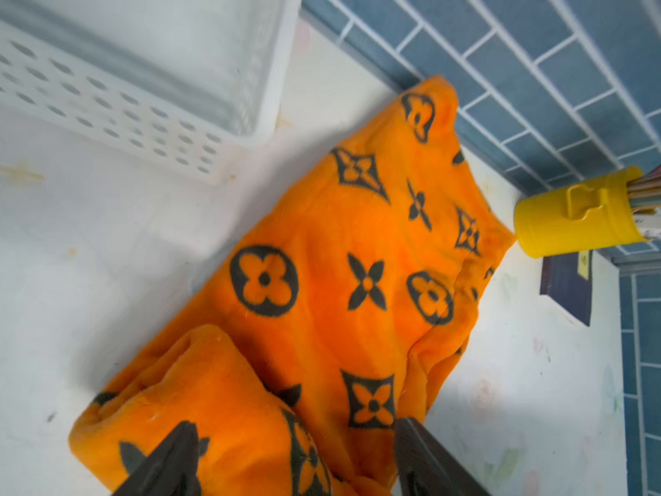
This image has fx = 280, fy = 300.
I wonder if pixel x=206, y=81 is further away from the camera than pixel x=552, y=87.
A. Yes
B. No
B
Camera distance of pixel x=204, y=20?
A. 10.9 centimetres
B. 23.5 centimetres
B
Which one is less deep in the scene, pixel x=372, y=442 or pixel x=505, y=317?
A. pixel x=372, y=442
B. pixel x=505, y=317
A
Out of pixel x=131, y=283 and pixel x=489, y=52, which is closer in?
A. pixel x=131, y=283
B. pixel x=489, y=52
A
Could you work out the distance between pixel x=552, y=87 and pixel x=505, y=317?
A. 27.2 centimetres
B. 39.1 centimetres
A
